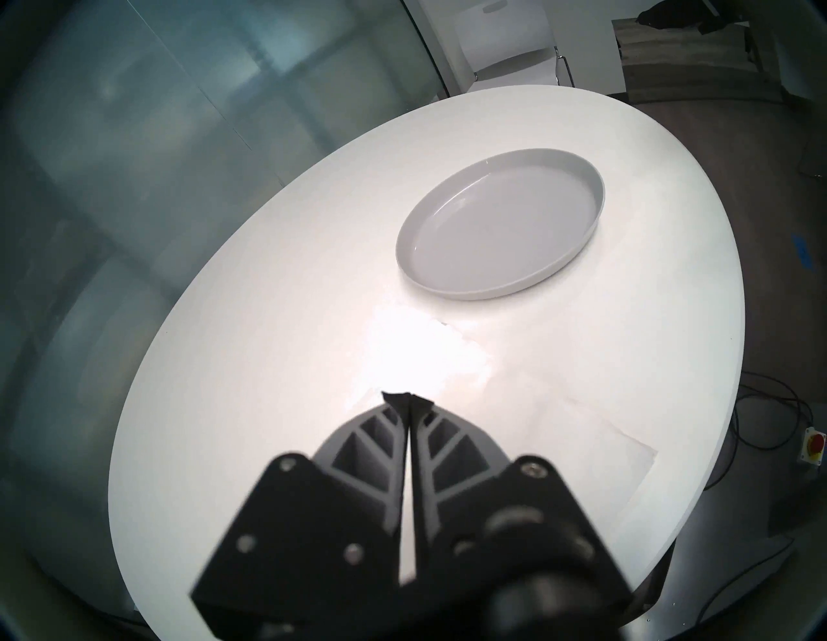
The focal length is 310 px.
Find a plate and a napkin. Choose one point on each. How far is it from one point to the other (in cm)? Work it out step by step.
Plate: at (497, 223), depth ≈ 28.0 cm
Napkin: at (572, 448), depth ≈ 15.3 cm
Difference in the image plane ≈ 15.2 cm
Depth difference = 28.0 - 15.3 = 12.7 cm
Total distance = √(difference in the image plane² + depth difference²) = √(15.2² + 12.7²) = 19.8 cm
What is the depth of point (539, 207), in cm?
26.6
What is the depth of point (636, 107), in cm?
148.6
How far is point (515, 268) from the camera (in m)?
0.239
